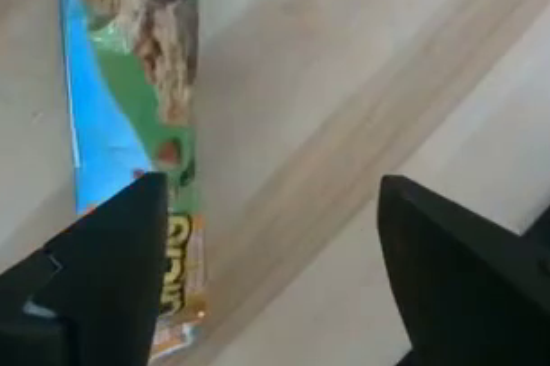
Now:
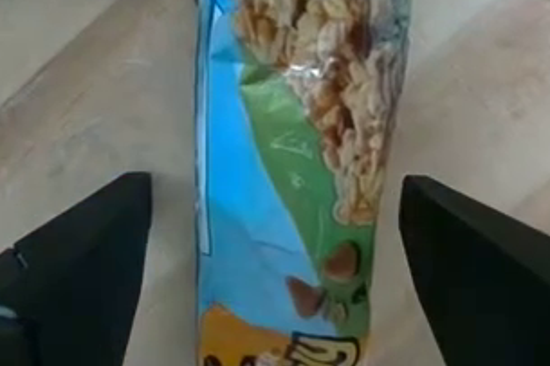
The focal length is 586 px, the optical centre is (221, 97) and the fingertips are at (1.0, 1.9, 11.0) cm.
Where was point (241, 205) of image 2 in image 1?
[98, 123]
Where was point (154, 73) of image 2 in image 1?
[31, 36]
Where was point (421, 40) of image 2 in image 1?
[225, 7]
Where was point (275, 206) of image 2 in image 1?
[118, 117]
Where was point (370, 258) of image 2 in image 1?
[191, 151]
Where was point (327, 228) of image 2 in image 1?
[154, 129]
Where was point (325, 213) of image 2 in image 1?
[152, 118]
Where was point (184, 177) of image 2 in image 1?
[60, 110]
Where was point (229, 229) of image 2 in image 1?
[92, 142]
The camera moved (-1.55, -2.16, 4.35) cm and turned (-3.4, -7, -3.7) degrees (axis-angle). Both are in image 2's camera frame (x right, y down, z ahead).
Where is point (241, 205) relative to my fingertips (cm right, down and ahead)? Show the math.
Match in image 1: (98, 123)
Lens distortion: small
Corrected for the turn = (98, 123) rotated by (3.4, 7, 3.7) degrees = (171, 82)
Shift in y = 82 - 205 = -123 px
Pixels from centre = 82 - 97 = -15 px
Depth = (focal length · move down - pixels from centre · move ahead) / shift = (586 · (-2.16) - (-15) · 4.35) / (-123) = (-1265.76 - (-65.25)) / (-123) = -1200.51 / (-123) = 9.8 cm
Right of the camera = (x - centre x) · depth / focal length = (241 - 221) · 9.8 / 586 = 0.3 cm
Down from the camera = (y - centre y) · depth / focal length = (205 - 97) · 9.8 / 586 = 1.8 cm
Offset = (right, down, depth) - fingertips = (0.3, 1.8, 9.8) - (1.0, 1.9, 11.0) = (-0.7, -0.1, -1.2) cm
Between the fingers? yes
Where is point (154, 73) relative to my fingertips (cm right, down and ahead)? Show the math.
Match in image 1: (31, 36)
Lens distortion: small
Corrected for the turn = (31, 36) rotated by (3.4, 7, 3.7) degrees = (111, -7)
Shift in y = -7 - 73 = -80 px
Pixels from centre = -7 - 97 = -104 px
Depth = (focal length · move down - pixels from centre · move ahead) / shift = (586 · (-2.16) - (-104) · 4.35) / (-80) = (-1265.76 - (-452.4)) / (-80) = -813.36 / (-80) = 10.2 cm
Right of the camera = (x - centre x) · depth / focal length = (154 - 221) · 10.2 / 586 = -1.2 cm
Down from the camera = (y - centre y) · depth / focal length = (73 - 97) · 10.2 / 586 = -0.4 cm
Offset = (right, down, depth) - fingertips = (-1.2, -0.4, 10.2) - (1.0, 1.9, 11.0) = (-2.2, -2.3, -0.8) cm
Between the fingers? no
